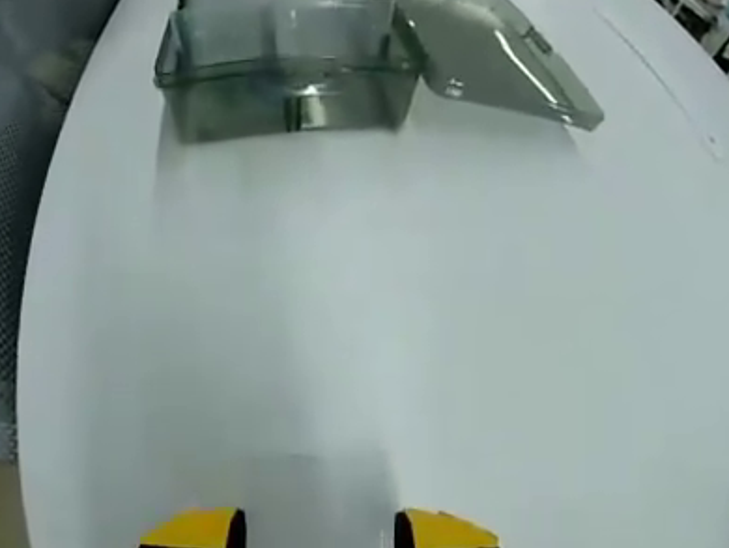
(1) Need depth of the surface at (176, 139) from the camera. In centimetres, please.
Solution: ~17.7 cm.
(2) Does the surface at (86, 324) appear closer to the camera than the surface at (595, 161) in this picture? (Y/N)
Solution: Y.
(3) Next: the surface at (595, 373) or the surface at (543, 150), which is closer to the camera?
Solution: The surface at (595, 373).
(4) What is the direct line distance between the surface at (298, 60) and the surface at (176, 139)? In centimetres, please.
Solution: ~7.7 cm.
